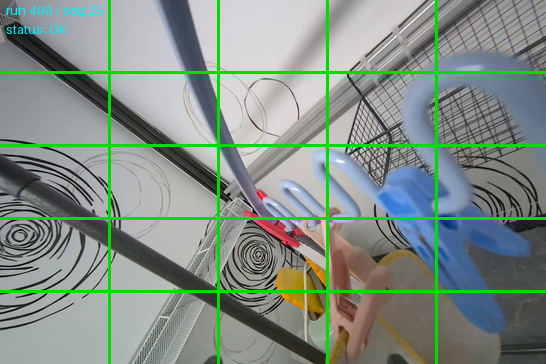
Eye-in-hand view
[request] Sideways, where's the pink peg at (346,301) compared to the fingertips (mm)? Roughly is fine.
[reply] Approximately 22 millimeters to the right.
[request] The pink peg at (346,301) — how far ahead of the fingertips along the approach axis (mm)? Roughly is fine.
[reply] Around 42 millimeters to go.
